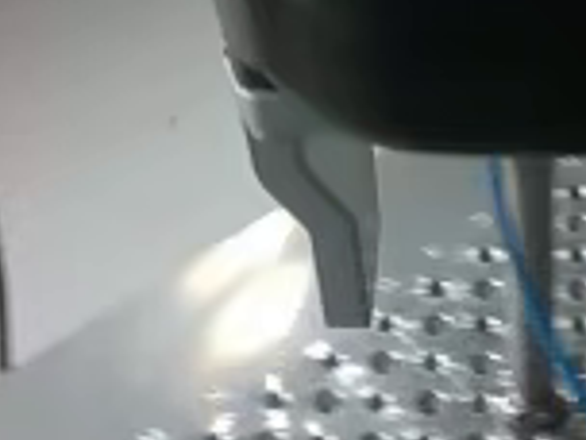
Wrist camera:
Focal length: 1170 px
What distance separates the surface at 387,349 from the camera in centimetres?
33.2
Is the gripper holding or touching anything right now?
Nothing that I can see.
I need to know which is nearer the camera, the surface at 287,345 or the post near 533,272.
post near 533,272
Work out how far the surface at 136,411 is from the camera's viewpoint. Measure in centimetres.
33.2
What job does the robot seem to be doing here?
Can't tell for sure; the gripper is just over a metal surface with holes, near a post and a blue cable.
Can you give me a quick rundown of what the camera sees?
A grey gripper finger hangs down from a large dark rounded shape at the top, over a shiny metal surface with a grid of holes. On the right there's a thin grey upright post with a blue cable running by it. The left side is mostly a plain pale surface, with a bright patch of light near the finger.
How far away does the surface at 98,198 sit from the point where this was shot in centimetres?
41.5
